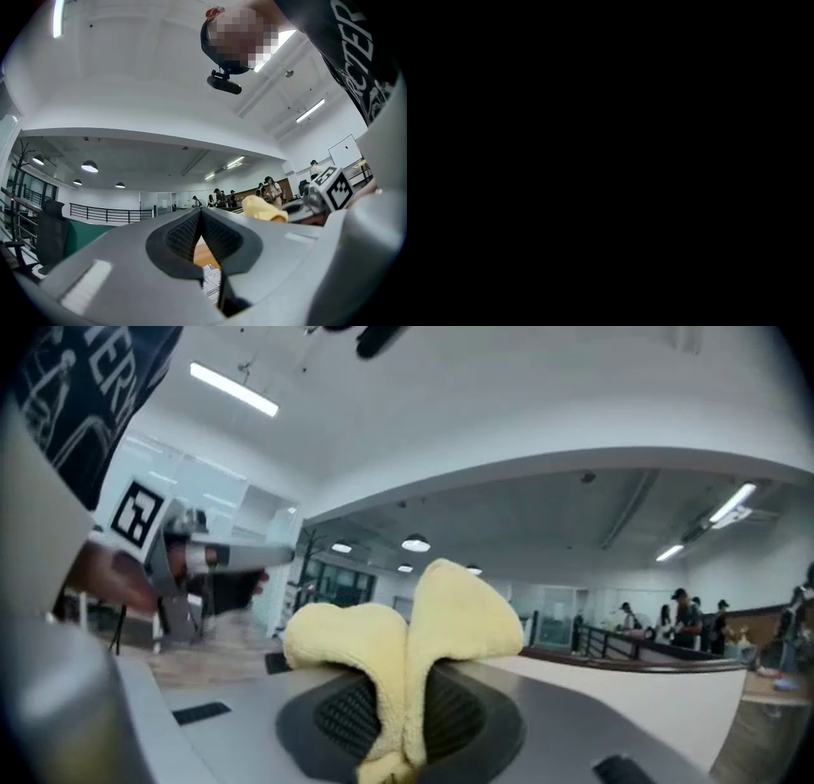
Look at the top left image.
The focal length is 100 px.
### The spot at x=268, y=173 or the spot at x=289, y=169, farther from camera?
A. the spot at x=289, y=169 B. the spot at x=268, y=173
B.

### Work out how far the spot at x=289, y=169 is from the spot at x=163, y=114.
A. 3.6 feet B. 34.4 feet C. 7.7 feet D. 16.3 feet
D.

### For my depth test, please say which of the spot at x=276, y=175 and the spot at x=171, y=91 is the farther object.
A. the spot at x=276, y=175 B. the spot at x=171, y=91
A.

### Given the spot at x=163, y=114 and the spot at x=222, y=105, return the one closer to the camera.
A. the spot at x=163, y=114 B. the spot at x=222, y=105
A.

